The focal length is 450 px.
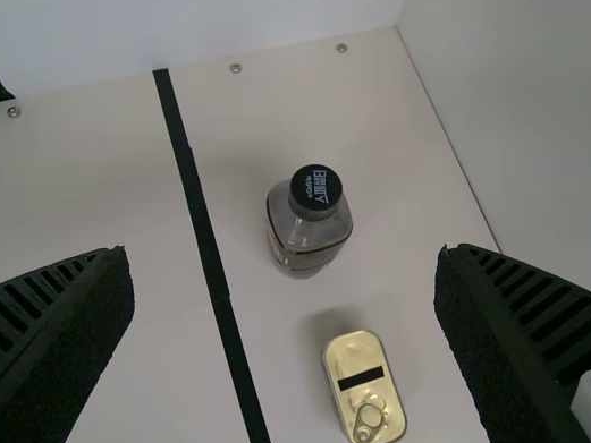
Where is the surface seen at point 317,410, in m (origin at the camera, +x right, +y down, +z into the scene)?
(0.021, 0.182, 0.424)

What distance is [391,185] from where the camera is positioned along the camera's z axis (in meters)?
0.516

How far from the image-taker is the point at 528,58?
392 millimetres

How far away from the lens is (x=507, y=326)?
0.079m

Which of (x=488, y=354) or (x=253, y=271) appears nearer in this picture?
(x=488, y=354)

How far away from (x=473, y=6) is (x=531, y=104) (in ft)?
0.408

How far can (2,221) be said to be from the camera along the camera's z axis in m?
0.471

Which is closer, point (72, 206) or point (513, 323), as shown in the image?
point (513, 323)

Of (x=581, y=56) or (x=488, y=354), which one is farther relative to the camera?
(x=581, y=56)

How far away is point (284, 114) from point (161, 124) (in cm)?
14.3

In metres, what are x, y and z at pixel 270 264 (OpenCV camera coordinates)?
(-0.026, 0.046, 0.473)

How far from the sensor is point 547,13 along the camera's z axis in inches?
14.13

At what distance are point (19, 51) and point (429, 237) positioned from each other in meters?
0.474

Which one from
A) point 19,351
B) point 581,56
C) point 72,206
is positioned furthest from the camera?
point 72,206

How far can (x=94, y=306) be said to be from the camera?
97mm

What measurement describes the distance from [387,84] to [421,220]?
187mm

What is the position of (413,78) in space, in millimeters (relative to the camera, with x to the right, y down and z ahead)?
(153, -185, 574)

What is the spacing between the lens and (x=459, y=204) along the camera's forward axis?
0.513 m

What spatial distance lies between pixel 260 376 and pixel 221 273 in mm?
111

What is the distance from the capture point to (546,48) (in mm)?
369

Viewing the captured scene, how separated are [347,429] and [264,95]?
15.05 inches

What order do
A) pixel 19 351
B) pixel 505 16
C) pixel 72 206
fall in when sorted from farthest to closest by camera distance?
pixel 72 206 > pixel 505 16 > pixel 19 351

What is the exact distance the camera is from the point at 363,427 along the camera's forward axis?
14.97 inches
